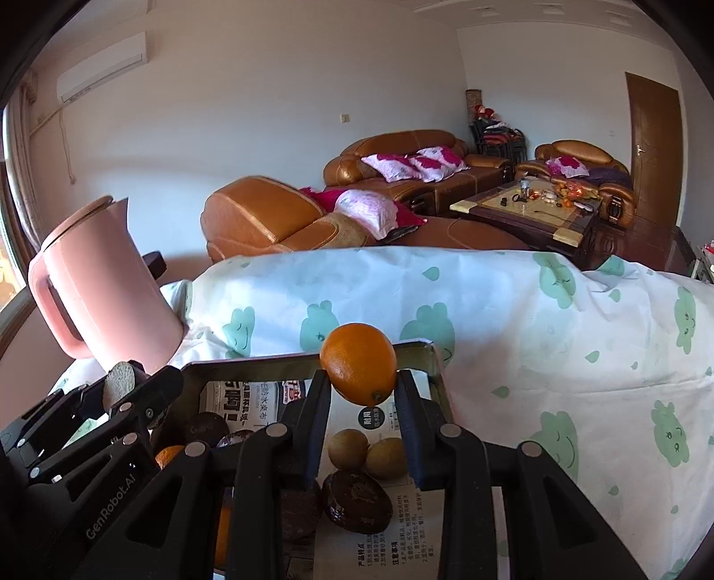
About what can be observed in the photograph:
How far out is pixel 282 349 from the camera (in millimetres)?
251

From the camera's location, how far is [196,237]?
6.297 ft

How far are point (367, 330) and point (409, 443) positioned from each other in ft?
0.174

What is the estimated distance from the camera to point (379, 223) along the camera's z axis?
1.190m

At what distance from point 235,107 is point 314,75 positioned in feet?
2.782

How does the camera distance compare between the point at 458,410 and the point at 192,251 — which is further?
the point at 192,251

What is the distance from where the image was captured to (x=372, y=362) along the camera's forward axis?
0.110 m

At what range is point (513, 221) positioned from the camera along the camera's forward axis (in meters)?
1.206

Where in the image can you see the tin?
(434, 371)

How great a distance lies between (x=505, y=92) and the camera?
2676 mm

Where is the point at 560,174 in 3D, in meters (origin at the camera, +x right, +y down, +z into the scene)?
(2.273, -1.513, 2.219)

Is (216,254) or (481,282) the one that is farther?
(216,254)

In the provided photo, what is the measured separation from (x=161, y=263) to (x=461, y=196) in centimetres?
243.4

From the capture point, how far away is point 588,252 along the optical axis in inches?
46.01

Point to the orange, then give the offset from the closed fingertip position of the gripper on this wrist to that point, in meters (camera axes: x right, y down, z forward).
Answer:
(358, 363), offset (-0.002, -0.014, -0.019)

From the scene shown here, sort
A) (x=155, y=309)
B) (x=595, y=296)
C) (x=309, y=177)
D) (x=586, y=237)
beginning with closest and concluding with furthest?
(x=595, y=296) → (x=155, y=309) → (x=586, y=237) → (x=309, y=177)

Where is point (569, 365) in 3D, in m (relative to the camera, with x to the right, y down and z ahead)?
(0.166, 0.046, 0.167)

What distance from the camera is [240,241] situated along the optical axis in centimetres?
119.8

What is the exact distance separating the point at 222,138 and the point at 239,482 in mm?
2423
